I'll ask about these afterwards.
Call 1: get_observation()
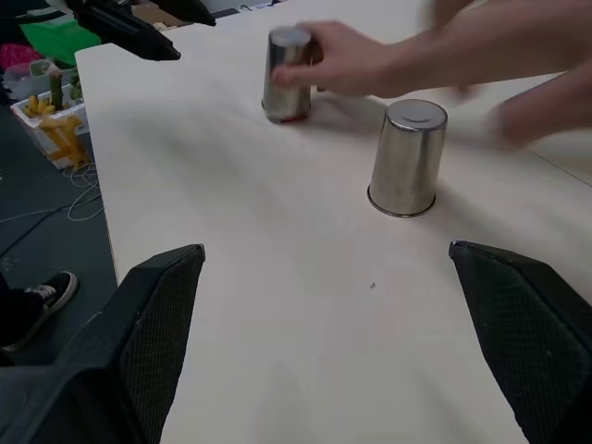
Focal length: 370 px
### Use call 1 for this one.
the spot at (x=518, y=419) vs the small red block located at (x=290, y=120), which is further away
small red block located at (x=290, y=120)

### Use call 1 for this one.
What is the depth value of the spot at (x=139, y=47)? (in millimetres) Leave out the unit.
276

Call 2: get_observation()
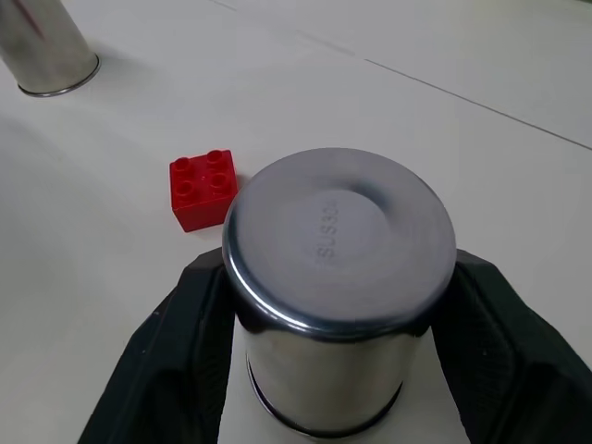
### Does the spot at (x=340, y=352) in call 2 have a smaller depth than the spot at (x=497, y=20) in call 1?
Yes

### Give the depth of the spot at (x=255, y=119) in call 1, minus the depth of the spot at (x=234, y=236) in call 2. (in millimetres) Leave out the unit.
351

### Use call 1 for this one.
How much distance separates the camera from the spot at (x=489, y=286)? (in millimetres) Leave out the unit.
84

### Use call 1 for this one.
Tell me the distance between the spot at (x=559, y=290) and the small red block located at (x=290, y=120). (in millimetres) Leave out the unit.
373

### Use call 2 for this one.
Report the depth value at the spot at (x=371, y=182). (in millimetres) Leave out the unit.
84

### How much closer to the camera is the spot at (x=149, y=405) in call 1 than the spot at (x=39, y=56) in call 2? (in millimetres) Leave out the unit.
184

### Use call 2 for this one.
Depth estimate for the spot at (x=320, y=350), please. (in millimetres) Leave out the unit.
66

